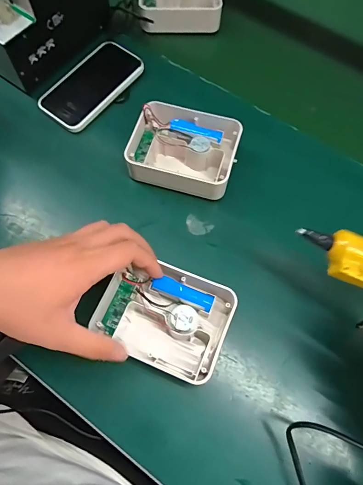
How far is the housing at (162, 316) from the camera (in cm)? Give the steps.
Opposite edges: (102, 295), (223, 341)
Real size ~ 13.4 cm
Apparent size = sqrt((223 - 102)**2 + (341 - 295)**2) = 129 px
Focal length ~ 350 px
Distance from the camera = focal length * real size / apparent size = 350 * 13.4 / 129 = 36.4 cm
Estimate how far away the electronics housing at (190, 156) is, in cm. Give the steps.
Opposite edges: (130, 136), (234, 162)
Real size ~ 13.4 cm
Apparent size = sqrt((234 - 130)**2 + (162 - 136)**2) = 107 px
Distance from the camera = focal length * real size / apparent size = 350 * 13.4 / 107 = 43.8 cm
